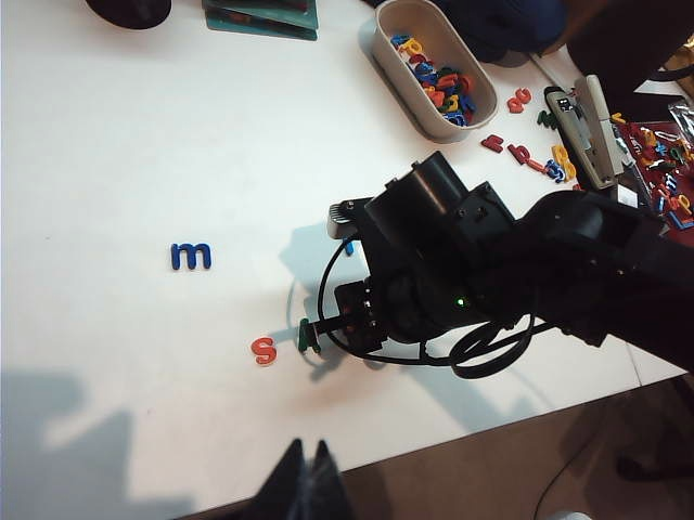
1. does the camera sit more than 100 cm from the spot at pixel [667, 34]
no
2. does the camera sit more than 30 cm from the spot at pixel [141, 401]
yes
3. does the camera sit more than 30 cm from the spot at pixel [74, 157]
yes
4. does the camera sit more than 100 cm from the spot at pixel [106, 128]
no
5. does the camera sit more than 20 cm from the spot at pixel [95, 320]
yes
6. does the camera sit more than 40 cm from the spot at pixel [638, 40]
yes
